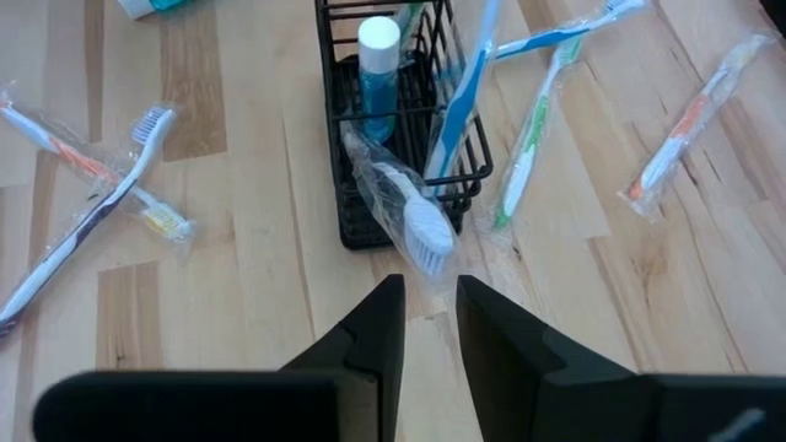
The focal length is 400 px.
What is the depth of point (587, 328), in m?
0.263
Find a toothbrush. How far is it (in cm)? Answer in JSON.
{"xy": [566, 54], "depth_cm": 32.8}
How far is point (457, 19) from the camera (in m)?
0.206
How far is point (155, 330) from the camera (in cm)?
25.0
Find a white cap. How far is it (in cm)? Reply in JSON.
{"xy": [377, 32], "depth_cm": 21.1}
